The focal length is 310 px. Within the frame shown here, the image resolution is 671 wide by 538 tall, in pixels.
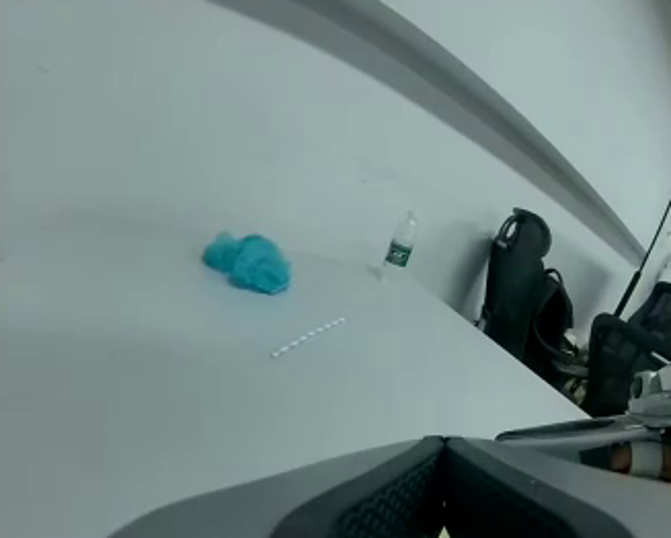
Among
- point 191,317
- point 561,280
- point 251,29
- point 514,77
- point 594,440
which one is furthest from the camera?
point 561,280

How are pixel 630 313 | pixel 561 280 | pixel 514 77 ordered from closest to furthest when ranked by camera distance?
1. pixel 514 77
2. pixel 561 280
3. pixel 630 313

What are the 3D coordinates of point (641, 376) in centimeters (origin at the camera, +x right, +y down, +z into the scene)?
(21.5, 7.8, 14.3)

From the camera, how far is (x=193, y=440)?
27.3 cm

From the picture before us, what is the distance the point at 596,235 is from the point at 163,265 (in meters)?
2.365

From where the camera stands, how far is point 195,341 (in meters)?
0.414

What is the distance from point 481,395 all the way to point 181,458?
437mm

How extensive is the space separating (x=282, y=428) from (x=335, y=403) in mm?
81

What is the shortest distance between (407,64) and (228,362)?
1.027 meters

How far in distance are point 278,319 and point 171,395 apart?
0.780 feet

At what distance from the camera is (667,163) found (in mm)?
1491

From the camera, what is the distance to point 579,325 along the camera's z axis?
78.94 inches

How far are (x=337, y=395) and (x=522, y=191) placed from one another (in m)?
1.382

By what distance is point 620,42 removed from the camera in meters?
0.960

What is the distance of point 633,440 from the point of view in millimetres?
108

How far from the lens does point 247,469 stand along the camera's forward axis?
0.258 m

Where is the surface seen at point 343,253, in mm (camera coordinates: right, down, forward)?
(27, -55, 1120)

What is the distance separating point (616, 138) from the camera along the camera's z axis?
118.8 cm

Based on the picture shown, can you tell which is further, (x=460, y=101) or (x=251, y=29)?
(x=460, y=101)

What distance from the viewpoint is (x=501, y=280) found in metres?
1.192

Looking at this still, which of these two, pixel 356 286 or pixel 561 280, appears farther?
pixel 561 280

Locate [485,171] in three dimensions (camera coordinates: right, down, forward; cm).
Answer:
(61.1, -43.2, 118.6)

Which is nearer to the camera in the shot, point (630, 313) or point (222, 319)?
point (222, 319)
